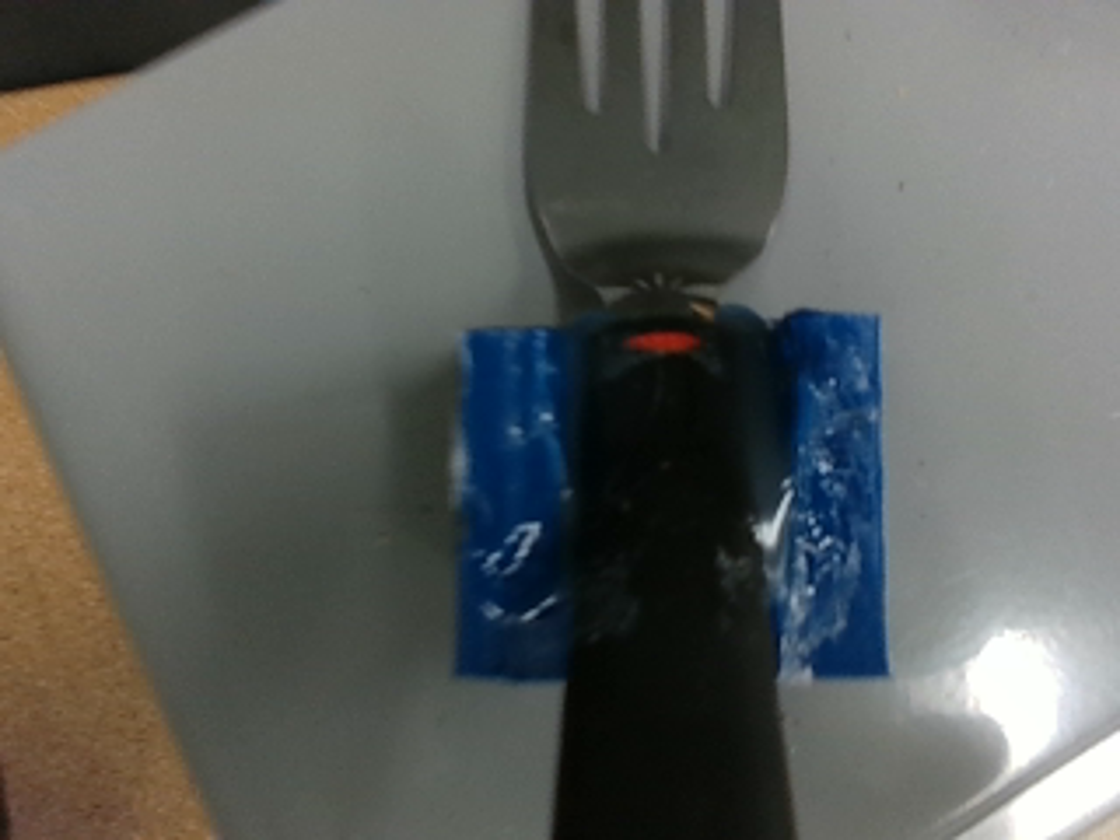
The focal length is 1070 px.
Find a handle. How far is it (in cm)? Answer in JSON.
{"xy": [670, 747], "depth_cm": 10.2}
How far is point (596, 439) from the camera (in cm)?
12.5
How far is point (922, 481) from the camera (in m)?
0.164
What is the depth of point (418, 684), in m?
0.161
